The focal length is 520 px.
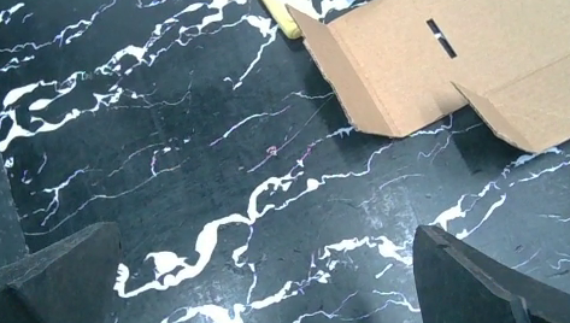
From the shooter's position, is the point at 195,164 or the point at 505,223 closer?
the point at 505,223

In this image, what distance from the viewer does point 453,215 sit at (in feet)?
0.955

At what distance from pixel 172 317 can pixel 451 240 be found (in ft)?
0.691

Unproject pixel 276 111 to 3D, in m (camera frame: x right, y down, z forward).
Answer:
(-0.005, -0.031, 0.323)

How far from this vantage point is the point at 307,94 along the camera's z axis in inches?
12.72

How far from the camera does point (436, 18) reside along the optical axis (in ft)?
1.066

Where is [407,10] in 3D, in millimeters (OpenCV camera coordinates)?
(77, -95, 329)

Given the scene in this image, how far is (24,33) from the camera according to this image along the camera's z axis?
36.5 cm

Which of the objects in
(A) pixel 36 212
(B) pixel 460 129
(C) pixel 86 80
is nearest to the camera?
(B) pixel 460 129

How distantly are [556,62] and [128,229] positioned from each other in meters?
0.272

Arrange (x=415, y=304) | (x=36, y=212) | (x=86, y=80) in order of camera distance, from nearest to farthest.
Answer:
(x=415, y=304)
(x=36, y=212)
(x=86, y=80)

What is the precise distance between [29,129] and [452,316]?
0.312 meters

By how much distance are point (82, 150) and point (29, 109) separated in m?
0.051

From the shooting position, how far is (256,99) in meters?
0.327

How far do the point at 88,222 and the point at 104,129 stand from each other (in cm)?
6.0

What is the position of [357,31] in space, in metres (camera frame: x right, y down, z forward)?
(0.045, -0.081, 0.328)

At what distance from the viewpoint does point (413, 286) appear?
0.283m

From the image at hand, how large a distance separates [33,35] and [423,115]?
269 millimetres

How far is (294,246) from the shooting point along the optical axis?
298 mm

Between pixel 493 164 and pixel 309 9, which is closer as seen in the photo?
pixel 493 164

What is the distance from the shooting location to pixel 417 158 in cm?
30.3

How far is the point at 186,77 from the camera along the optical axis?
0.338m

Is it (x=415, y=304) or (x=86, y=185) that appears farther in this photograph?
(x=86, y=185)
